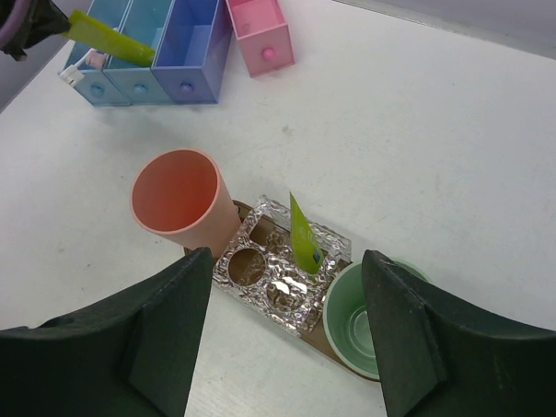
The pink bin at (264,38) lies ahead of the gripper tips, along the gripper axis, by 17.0 inches.
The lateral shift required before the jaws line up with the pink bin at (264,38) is 1.4 inches to the left.
